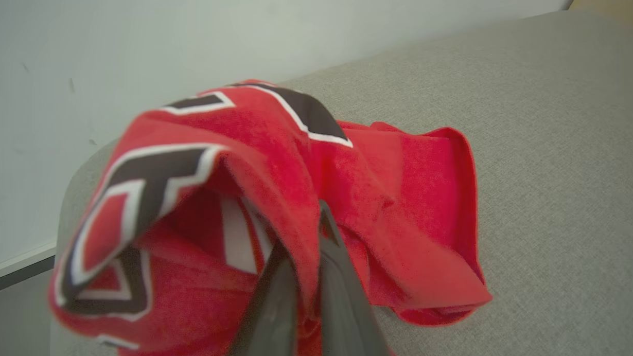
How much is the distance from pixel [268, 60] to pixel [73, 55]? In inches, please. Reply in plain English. The distance separating pixel [268, 60] and pixel [73, 55] is roughly 10.1 in.
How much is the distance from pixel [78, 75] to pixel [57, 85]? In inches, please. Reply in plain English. The distance separating pixel [78, 75] and pixel [57, 85] is roughly 1.2 in.
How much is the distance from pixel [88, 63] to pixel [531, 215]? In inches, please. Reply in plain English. The distance separating pixel [88, 63] and pixel [531, 215] is roughly 20.1 in.
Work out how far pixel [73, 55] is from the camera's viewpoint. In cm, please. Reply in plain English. The depth of pixel [73, 55] is 31.8 cm.
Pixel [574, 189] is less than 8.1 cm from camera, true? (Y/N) N
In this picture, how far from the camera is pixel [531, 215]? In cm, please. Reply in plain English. Seen from the camera, pixel [531, 215] lies at a depth of 17.4 cm.
